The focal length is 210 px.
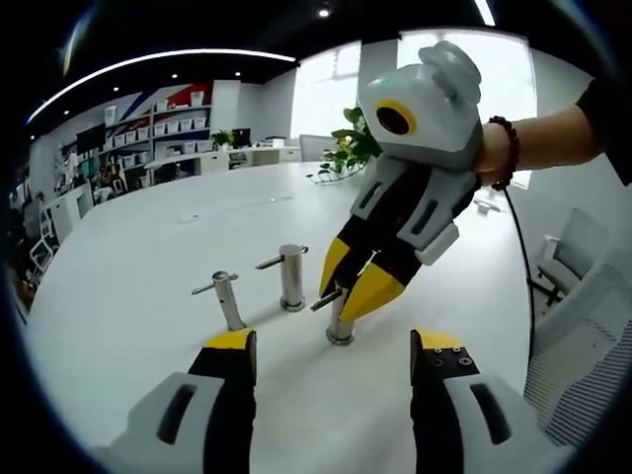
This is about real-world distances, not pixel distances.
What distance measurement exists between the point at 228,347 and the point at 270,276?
6.50 inches

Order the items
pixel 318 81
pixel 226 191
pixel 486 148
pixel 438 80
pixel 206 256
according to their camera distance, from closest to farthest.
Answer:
pixel 438 80 < pixel 486 148 < pixel 206 256 < pixel 226 191 < pixel 318 81

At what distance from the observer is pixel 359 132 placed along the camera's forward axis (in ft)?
2.354

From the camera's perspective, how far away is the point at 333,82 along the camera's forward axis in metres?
2.920

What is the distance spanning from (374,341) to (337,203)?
0.395m

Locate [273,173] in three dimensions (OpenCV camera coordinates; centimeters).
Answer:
(-24.7, -29.9, 87.5)

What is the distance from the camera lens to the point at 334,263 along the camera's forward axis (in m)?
0.155

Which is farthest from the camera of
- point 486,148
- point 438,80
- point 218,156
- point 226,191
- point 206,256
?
point 218,156

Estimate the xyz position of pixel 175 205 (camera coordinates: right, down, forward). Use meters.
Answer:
(-0.420, -0.095, 0.455)

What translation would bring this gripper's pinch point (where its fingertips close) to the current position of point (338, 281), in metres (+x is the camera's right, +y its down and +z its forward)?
(0.003, -0.029, 0.033)

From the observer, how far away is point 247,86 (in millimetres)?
4296

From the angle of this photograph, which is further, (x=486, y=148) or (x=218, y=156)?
(x=218, y=156)

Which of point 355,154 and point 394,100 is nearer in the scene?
point 394,100

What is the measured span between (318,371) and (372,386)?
0.045 meters

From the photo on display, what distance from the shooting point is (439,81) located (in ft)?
0.252

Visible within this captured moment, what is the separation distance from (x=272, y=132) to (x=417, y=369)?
18.146ft

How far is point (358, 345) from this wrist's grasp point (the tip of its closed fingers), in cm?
6.7

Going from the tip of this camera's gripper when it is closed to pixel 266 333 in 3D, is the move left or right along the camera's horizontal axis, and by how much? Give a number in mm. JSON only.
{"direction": "left", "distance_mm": 60}

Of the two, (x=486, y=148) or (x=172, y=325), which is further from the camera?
(x=172, y=325)

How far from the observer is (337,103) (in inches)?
118.04

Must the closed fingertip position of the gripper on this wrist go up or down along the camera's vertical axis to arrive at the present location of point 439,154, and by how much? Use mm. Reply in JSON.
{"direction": "up", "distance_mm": 111}

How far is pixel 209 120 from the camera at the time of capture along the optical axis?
3.851 meters

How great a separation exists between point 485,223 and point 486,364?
55.6cm

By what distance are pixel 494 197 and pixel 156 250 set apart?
5.584 feet

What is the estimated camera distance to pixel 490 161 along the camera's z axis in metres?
0.114

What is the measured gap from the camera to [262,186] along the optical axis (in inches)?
25.34

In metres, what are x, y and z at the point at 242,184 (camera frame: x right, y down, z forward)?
(-0.302, -0.198, 0.672)
